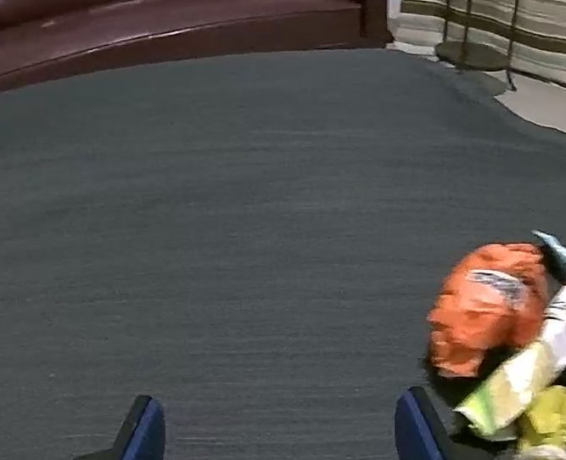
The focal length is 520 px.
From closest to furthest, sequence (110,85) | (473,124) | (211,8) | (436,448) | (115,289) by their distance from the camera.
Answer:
(436,448) → (115,289) → (473,124) → (110,85) → (211,8)

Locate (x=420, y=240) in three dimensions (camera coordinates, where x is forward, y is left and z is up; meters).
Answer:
(0.241, -0.065, -0.004)

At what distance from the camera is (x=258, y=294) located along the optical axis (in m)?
0.214

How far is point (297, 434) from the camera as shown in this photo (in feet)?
0.533

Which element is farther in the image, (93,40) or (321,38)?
(321,38)

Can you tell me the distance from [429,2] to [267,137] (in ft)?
6.321

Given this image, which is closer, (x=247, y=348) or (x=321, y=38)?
(x=247, y=348)

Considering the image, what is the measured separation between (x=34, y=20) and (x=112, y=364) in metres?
1.799

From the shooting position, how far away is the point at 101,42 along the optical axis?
137.7 centimetres

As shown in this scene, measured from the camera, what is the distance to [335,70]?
0.449 m

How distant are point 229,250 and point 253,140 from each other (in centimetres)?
11.3

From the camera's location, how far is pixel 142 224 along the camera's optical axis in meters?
0.256

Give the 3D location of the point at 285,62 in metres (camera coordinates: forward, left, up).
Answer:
(0.469, -0.003, 0.157)

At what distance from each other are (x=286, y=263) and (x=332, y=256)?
21 millimetres

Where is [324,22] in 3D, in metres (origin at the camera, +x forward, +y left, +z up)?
(1.567, -0.132, 0.665)

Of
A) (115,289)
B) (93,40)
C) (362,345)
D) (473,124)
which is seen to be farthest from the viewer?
(93,40)

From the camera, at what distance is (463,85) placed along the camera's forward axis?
17.63 inches

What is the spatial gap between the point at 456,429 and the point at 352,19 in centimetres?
162.3

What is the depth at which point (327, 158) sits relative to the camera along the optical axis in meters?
0.303

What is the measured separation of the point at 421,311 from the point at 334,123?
0.185 metres

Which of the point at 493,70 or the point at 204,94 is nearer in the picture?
the point at 204,94

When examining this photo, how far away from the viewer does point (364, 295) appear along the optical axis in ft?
0.700

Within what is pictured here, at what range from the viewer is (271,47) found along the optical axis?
156.2 centimetres
